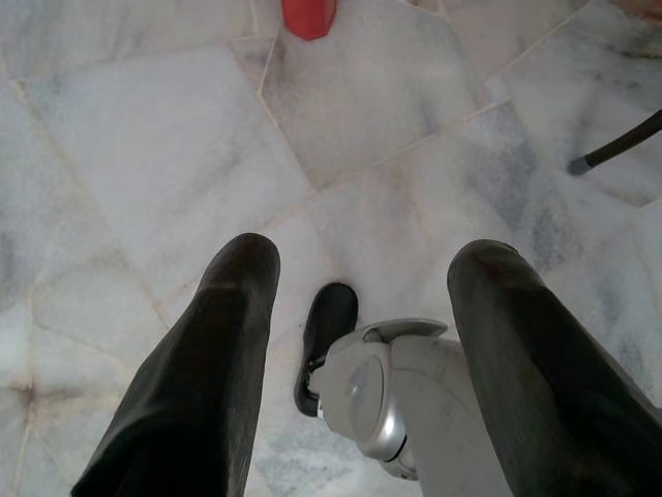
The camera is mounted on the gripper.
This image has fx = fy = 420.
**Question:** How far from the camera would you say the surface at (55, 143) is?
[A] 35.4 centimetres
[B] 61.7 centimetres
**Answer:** [B] 61.7 centimetres

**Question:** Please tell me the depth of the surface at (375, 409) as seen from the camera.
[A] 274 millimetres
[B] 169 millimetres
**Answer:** [A] 274 millimetres

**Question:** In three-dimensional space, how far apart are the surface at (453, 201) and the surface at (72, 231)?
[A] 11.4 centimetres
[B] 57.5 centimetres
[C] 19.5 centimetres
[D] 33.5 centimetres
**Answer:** [B] 57.5 centimetres

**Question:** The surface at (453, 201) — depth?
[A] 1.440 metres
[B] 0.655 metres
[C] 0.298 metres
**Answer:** [B] 0.655 metres

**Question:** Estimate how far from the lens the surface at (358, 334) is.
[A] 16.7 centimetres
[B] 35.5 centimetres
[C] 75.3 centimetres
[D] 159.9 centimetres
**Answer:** [B] 35.5 centimetres

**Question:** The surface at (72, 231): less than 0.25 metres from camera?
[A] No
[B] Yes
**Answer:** [A] No

